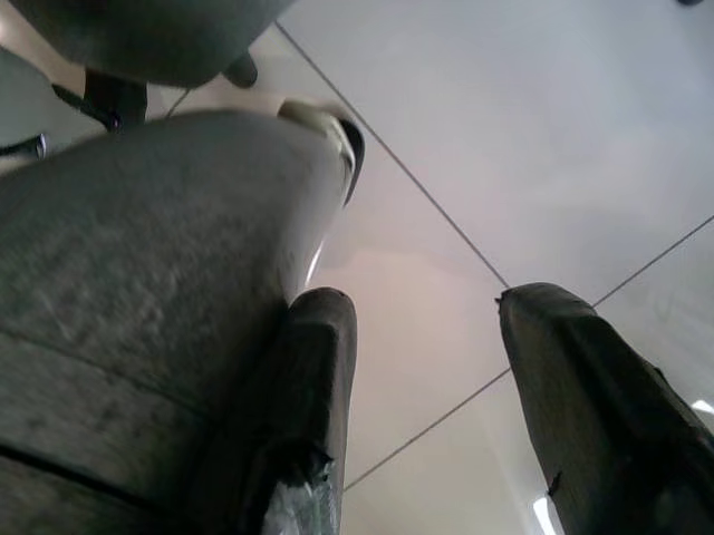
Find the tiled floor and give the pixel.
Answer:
[502, 146]

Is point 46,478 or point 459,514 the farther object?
point 459,514

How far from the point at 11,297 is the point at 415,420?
0.69m

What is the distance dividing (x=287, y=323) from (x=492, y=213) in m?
0.55

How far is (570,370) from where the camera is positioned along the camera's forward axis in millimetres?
69

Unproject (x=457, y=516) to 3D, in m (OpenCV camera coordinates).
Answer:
(0.174, 0.442, 0.783)

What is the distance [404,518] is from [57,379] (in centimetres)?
84.0

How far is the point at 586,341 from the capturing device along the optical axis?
69mm

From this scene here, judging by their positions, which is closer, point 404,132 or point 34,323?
point 34,323

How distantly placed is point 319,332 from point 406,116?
0.51 metres

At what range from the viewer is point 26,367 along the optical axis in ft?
0.24

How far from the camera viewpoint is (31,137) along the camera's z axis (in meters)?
0.37

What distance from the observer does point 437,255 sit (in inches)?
24.23

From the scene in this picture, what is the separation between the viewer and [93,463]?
0.229 ft

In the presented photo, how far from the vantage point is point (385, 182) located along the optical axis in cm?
58.6

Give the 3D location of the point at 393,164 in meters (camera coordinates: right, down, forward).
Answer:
(0.045, -0.126, 0.577)

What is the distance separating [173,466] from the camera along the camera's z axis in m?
0.08

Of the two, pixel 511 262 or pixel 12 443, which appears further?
pixel 511 262
